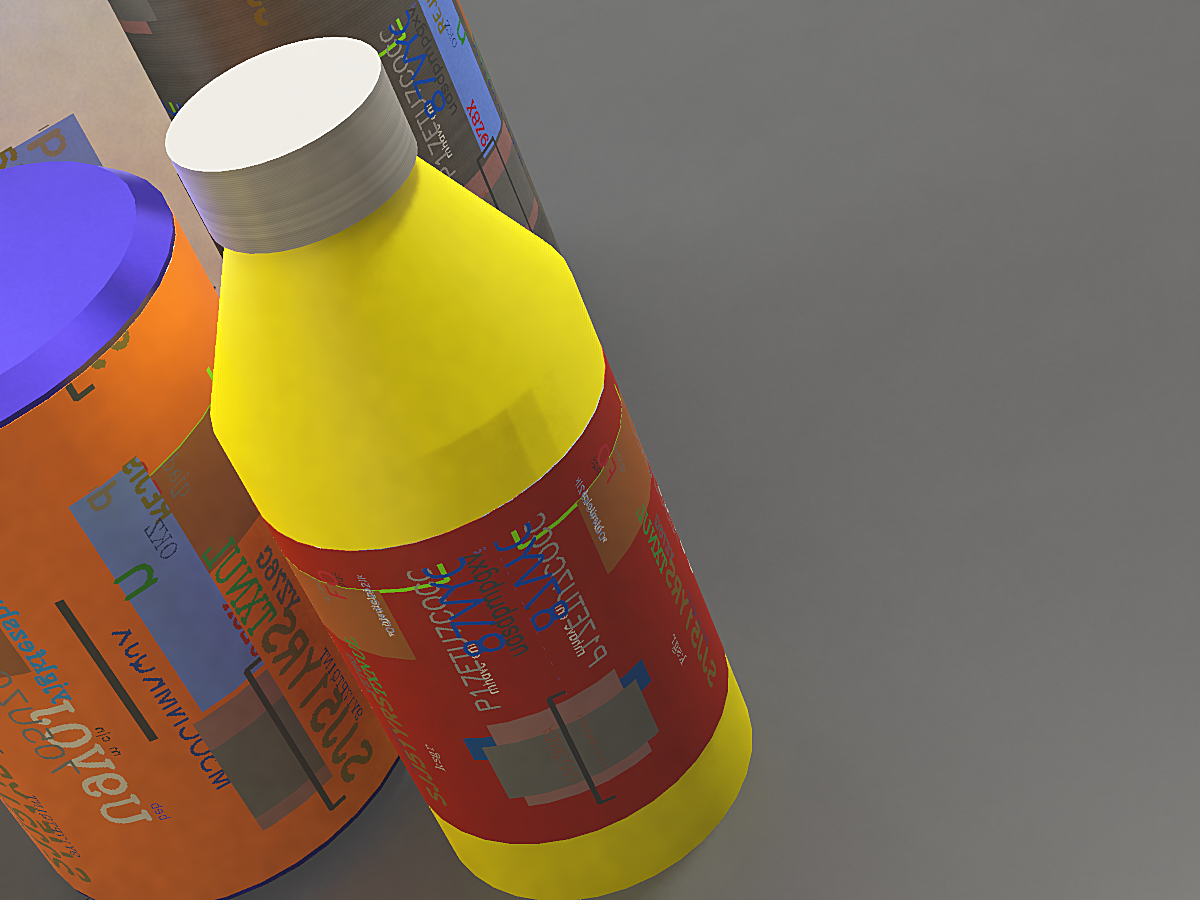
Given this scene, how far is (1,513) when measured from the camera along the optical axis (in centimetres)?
28.9

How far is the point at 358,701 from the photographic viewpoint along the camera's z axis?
345 millimetres

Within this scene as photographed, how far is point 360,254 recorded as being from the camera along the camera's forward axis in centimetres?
26.3

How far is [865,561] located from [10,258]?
0.506 ft

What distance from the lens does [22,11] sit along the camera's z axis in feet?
1.168

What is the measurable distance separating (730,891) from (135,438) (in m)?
0.114

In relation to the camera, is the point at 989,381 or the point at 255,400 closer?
the point at 255,400

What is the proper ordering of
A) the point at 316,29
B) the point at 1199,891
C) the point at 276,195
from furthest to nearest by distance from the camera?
the point at 316,29
the point at 1199,891
the point at 276,195

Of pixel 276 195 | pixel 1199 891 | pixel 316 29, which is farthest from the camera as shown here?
pixel 316 29

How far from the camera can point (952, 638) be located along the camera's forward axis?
13.48 inches

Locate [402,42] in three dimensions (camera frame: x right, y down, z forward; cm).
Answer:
(-3.8, -7.8, 39.3)

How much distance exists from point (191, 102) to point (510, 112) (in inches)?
10.16

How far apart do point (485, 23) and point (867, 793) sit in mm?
307

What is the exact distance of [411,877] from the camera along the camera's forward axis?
1.118 feet

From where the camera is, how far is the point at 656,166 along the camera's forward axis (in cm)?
48.3

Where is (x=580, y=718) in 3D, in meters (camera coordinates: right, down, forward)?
(-0.003, 0.040, 0.301)

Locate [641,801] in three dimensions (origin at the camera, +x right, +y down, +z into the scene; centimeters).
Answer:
(0.6, 5.4, 31.5)

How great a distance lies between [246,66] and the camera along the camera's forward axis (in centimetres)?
27.4

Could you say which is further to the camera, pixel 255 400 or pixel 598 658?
pixel 598 658

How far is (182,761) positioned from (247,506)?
0.043 meters

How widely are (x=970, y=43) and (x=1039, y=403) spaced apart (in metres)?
0.133

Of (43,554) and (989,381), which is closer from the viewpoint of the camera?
(43,554)

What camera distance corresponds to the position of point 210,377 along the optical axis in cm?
30.9
